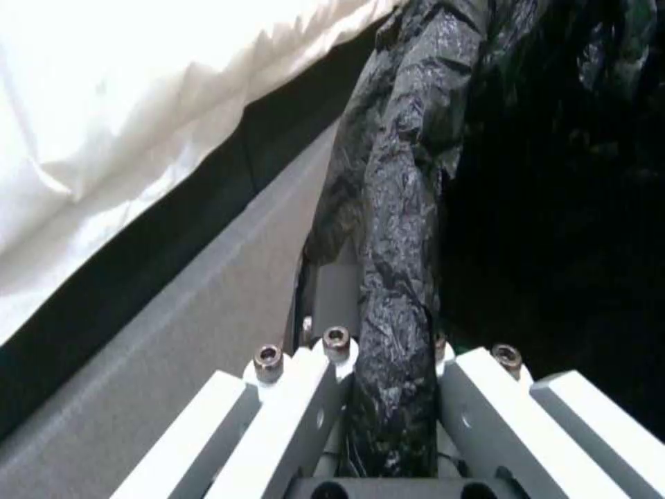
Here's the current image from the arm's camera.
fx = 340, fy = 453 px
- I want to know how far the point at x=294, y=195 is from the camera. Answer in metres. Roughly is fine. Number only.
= 0.57
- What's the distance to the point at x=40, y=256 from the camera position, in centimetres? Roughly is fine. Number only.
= 26
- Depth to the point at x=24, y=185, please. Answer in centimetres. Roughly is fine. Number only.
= 23
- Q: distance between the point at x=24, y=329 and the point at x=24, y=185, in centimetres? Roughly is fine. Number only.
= 12
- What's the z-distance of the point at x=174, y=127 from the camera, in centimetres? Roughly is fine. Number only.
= 34
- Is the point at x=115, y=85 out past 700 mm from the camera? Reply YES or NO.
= NO
